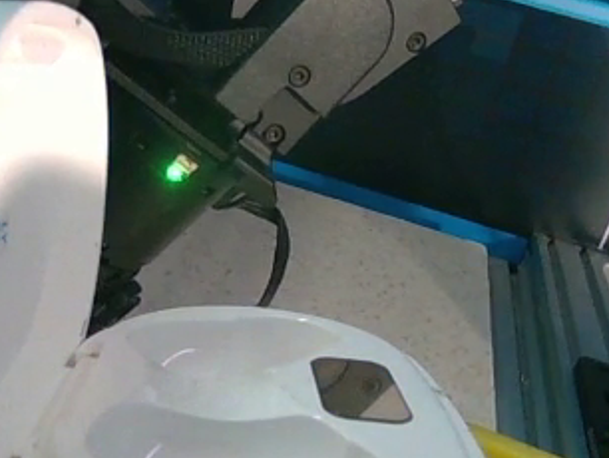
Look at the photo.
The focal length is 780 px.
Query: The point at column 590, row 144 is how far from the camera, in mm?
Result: 708 millimeters
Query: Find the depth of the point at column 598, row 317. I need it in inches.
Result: 24.6 inches
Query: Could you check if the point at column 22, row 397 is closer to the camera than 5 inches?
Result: Yes
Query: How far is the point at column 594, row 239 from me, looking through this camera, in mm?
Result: 743 millimeters
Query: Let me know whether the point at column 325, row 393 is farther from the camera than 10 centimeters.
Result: No
